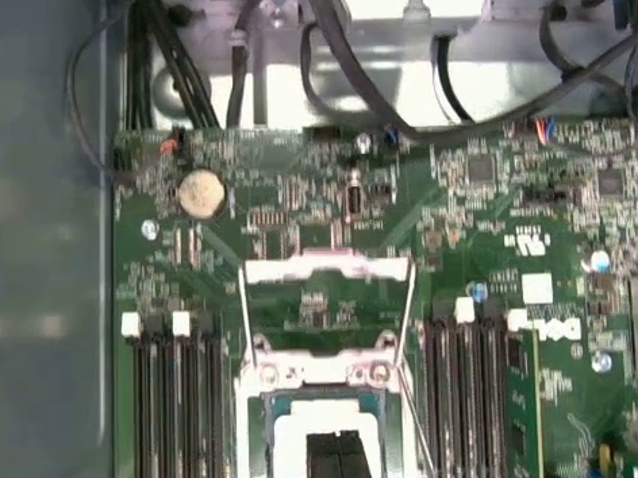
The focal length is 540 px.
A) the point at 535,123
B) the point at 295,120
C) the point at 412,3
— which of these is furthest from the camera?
the point at 295,120

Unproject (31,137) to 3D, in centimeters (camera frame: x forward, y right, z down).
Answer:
(17.1, -9.3, -3.3)

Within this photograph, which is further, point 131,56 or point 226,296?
point 131,56

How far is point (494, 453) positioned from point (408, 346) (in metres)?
0.056

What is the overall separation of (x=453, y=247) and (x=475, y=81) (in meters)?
0.082

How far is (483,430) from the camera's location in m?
0.227

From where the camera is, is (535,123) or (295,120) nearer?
(535,123)

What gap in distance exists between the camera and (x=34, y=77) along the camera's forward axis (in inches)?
6.84

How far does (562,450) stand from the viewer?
9.12 inches

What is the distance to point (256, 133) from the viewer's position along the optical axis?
238 mm

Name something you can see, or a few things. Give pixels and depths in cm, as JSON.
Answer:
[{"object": "green circuit board", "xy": [283, 216], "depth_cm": 23.5}, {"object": "cpu cover", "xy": [329, 268], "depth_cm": 23.3}]

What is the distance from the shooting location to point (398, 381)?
0.229 meters

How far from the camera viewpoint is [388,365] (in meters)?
0.228

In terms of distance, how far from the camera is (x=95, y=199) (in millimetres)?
222

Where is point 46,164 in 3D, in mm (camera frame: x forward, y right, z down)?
(180, -93, -26)

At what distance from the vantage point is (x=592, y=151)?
24.1cm

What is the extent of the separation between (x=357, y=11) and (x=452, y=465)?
7.19 inches

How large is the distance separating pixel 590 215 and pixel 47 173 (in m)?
0.221
